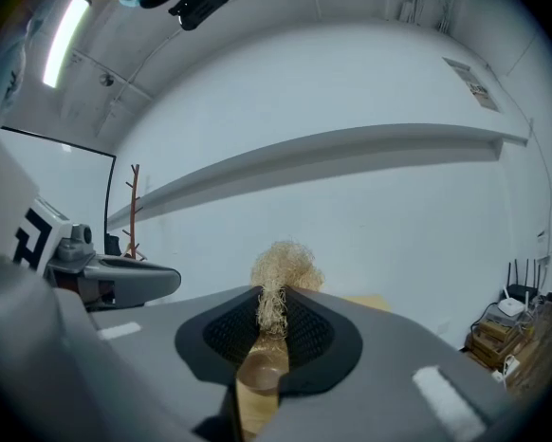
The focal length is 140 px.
Of the spot at (399, 245) and the spot at (260, 302), the more distant from the viewpoint is the spot at (399, 245).
Relative to the camera, the spot at (343, 104) is deeper than the spot at (291, 300) by 16.5 inches.
From the lens, the spot at (300, 149) is about 25.1 inches away.
